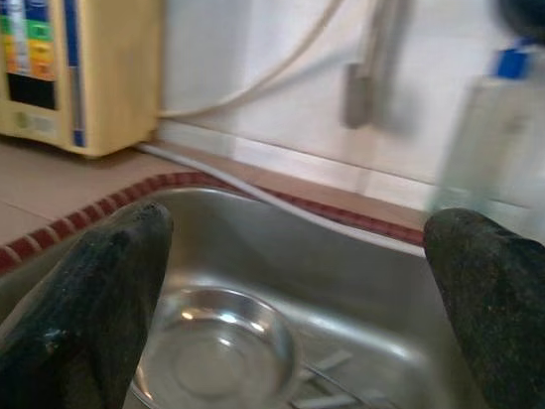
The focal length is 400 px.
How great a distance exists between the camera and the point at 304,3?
469 mm

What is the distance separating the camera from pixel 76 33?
15.17 inches

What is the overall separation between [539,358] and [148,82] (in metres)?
0.521

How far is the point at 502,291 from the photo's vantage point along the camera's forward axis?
0.072 metres

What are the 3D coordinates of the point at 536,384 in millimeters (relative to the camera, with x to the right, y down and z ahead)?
(42, 28, 64)

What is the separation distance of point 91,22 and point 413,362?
1.647ft

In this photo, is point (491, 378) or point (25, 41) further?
point (25, 41)

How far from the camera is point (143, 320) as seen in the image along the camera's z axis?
3.06 inches

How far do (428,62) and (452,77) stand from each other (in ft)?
0.107

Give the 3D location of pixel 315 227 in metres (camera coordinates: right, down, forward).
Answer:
(0.048, 0.027, 0.459)

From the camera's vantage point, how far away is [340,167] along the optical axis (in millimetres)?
523

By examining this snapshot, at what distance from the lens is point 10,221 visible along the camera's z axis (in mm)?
337

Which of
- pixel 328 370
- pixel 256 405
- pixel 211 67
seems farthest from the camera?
pixel 211 67

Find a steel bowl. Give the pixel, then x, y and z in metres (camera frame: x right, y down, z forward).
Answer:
(215,356), at (-0.056, 0.149, 0.383)

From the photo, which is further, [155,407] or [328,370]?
[328,370]

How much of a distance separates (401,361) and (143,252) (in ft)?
1.470

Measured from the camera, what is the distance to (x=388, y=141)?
49.5cm

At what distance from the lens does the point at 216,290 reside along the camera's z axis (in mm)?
425
